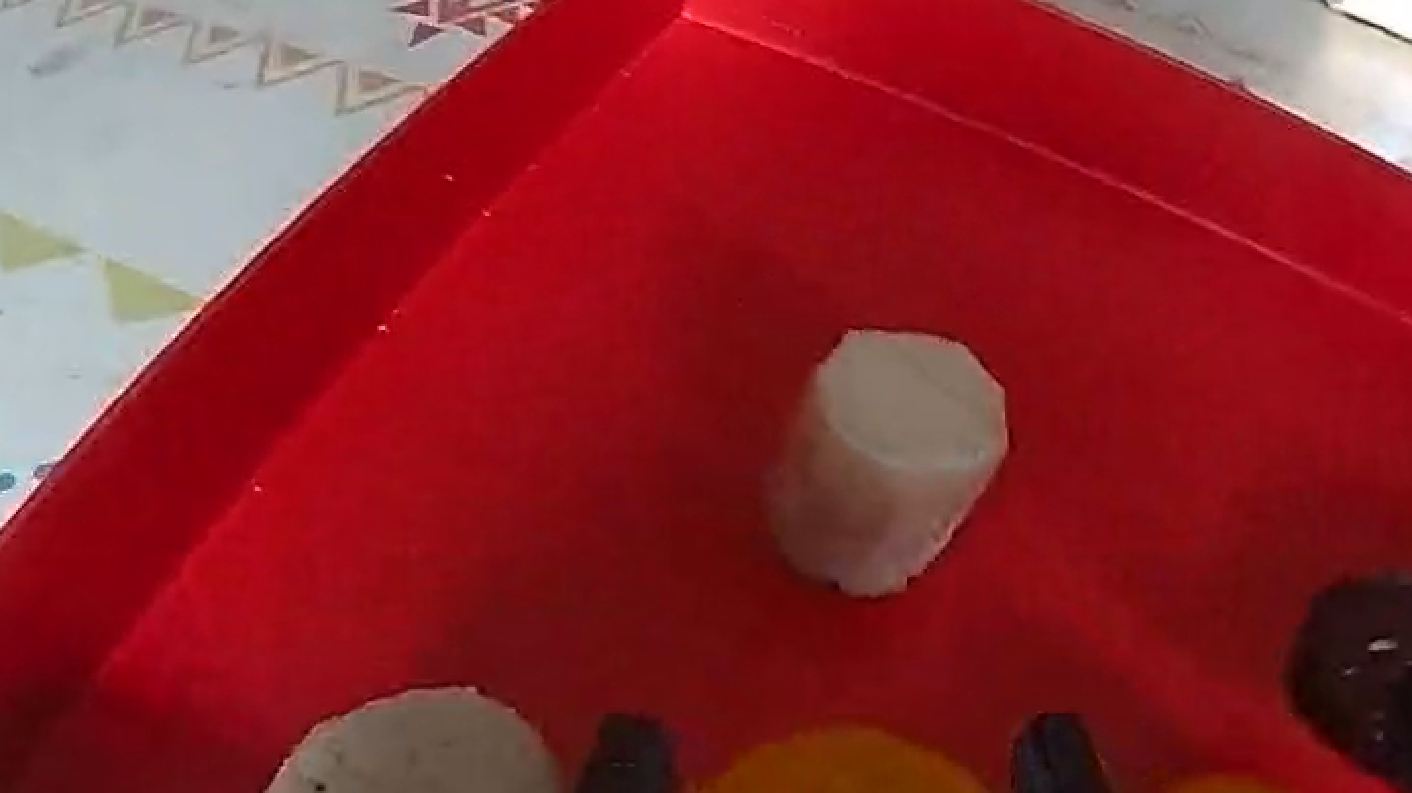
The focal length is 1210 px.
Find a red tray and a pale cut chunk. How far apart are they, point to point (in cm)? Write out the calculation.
Red tray: pixel (472, 432), depth ≈ 17.8 cm
Pale cut chunk: pixel (898, 442), depth ≈ 15.4 cm
Difference across the image ≈ 6.3 cm
Depth difference = 17.8 - 15.4 = 2.4 cm
Total distance = √(difference across the image² + depth difference²) = √(6.3² + 2.4²) = 6.7 cm
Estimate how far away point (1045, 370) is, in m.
0.216
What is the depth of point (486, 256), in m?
0.202
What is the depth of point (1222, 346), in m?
0.232
